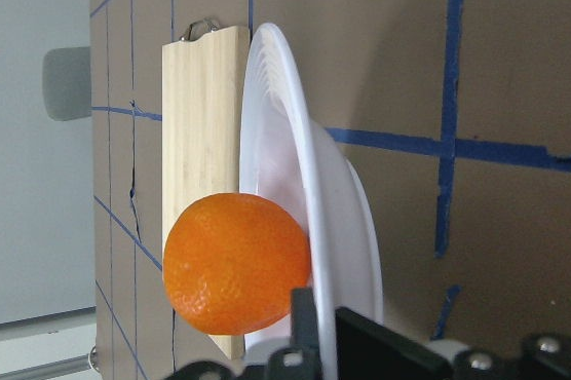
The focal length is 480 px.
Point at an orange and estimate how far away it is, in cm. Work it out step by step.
Pixel: (236, 250)
Endpoints: (237, 193), (237, 334)
Apparent size = 334 - 193 = 141 px
Real size ≈ 6.6 cm
Depth = focal length · real size / apparent size = 480 · 6.6 / 141 = 22.5 cm
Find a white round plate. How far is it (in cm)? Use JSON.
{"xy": [283, 136], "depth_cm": 28.0}
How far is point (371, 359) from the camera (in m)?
0.12
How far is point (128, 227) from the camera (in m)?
0.91
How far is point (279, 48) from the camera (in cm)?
19.9
